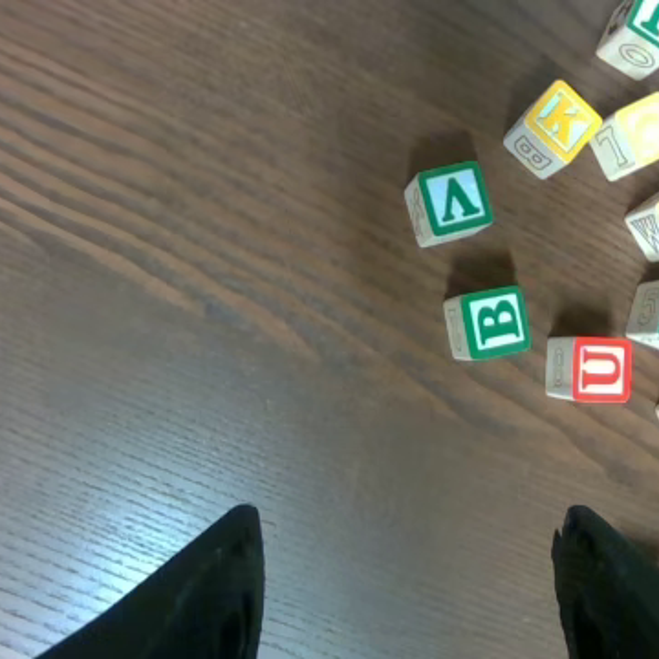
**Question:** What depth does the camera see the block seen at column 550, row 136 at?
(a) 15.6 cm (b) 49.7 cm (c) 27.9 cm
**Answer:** (c)

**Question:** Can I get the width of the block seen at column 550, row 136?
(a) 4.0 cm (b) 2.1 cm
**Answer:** (a)

